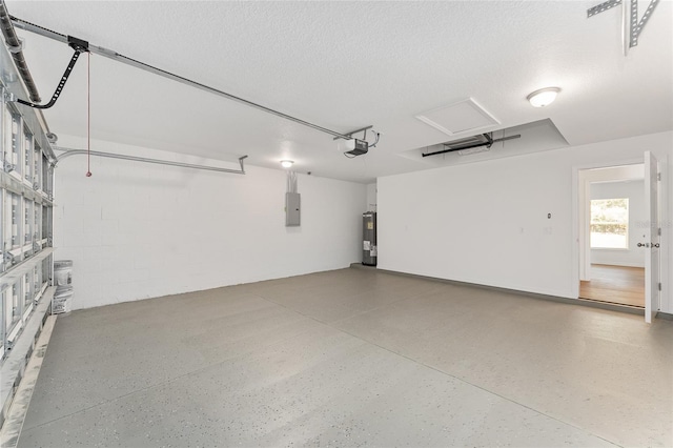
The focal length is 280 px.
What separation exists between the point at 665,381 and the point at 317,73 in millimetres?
3607

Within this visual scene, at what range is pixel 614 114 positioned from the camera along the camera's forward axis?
3043 mm

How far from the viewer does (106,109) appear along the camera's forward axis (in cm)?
295

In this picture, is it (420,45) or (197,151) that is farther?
(197,151)

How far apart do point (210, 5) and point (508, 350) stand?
11.7ft

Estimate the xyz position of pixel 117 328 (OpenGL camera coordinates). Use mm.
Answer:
(-2556, -1220, -3213)

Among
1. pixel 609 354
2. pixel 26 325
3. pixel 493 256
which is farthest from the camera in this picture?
pixel 493 256

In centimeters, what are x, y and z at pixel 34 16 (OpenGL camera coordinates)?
(-175, 120, -159)

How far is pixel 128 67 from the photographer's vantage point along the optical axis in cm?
216

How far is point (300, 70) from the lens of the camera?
7.20 ft

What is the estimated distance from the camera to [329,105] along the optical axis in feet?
9.30

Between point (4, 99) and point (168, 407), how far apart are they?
2.30 meters

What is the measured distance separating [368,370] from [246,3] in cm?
268

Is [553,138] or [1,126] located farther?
[553,138]

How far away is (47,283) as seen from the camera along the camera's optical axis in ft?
11.1

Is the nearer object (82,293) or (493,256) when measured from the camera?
(82,293)

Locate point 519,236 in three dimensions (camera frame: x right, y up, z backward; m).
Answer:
(3.18, -0.21, -4.78)

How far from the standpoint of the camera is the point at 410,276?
6.34 meters

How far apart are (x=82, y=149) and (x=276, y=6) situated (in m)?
3.91

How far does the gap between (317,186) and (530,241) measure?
4.62 meters

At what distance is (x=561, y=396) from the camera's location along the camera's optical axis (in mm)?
1929

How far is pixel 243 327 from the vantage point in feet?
10.8

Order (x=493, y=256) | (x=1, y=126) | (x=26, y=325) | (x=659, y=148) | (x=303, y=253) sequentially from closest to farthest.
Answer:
1. (x=1, y=126)
2. (x=26, y=325)
3. (x=659, y=148)
4. (x=493, y=256)
5. (x=303, y=253)
